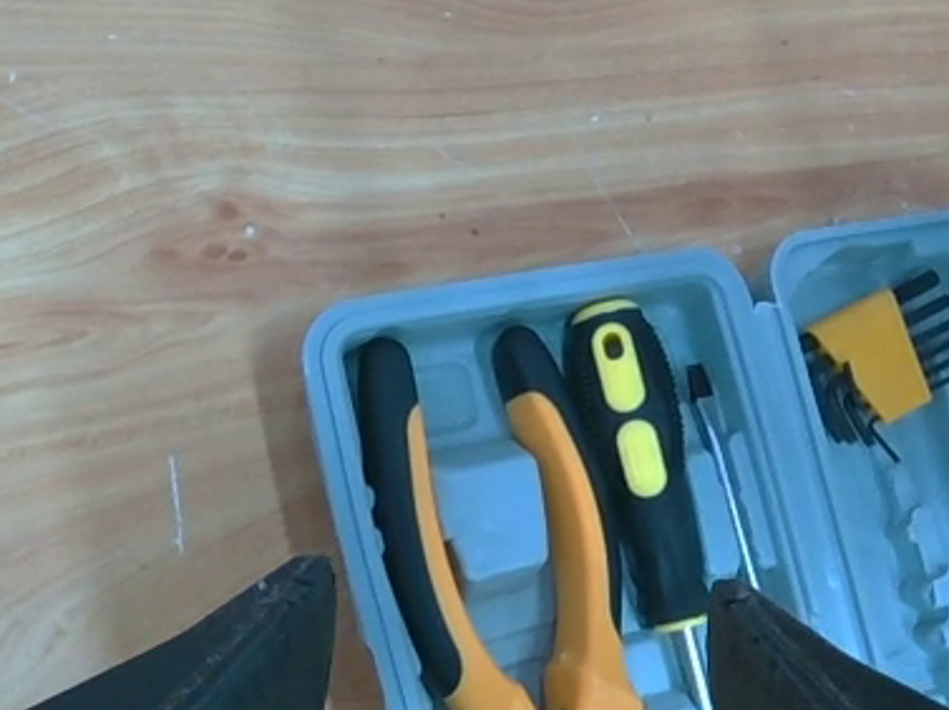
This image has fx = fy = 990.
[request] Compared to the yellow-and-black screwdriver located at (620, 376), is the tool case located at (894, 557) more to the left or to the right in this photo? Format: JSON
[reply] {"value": "right"}
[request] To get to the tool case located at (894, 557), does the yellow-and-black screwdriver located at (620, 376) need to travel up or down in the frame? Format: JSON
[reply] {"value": "down"}
